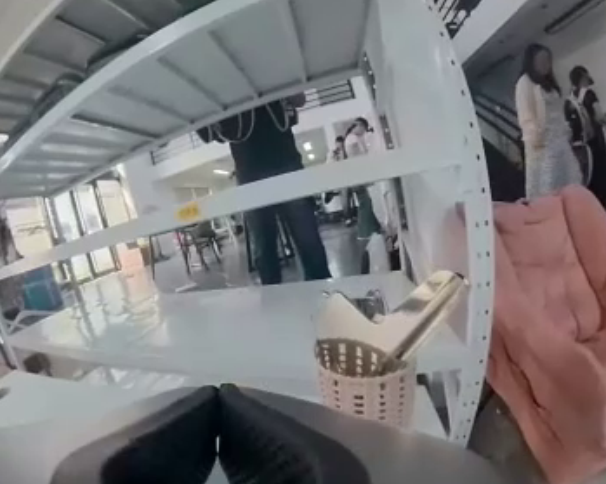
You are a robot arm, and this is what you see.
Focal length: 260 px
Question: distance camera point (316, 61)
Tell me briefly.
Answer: Maybe 916 mm.

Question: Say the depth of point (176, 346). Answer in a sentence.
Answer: I'd estimate 757 mm.

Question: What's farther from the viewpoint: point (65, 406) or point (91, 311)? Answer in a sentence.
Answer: Point (91, 311) is more distant.

